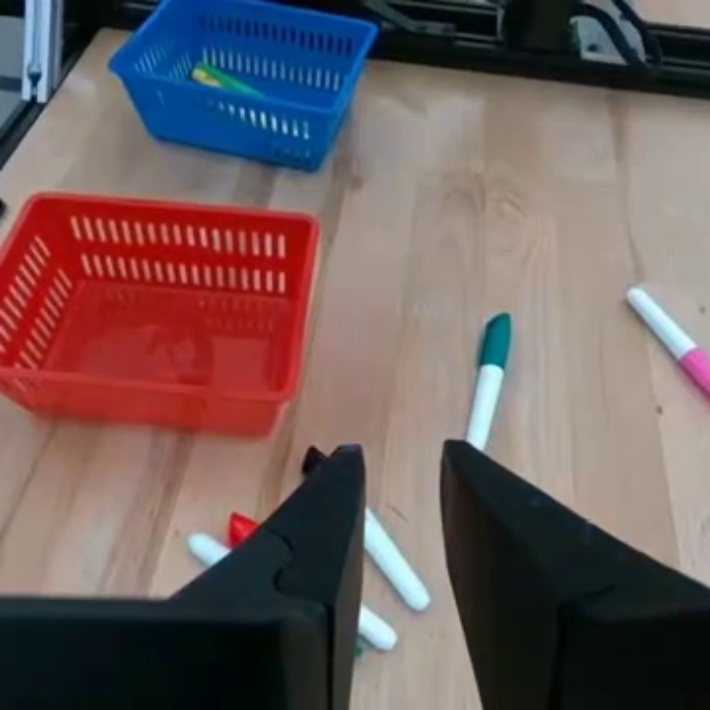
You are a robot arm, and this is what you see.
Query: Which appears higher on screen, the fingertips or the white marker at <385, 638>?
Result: The fingertips.
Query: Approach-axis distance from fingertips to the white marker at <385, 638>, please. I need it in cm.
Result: 11.0 centimeters.
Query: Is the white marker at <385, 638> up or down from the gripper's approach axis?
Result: Down.
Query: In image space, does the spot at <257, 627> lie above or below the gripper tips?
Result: Below.
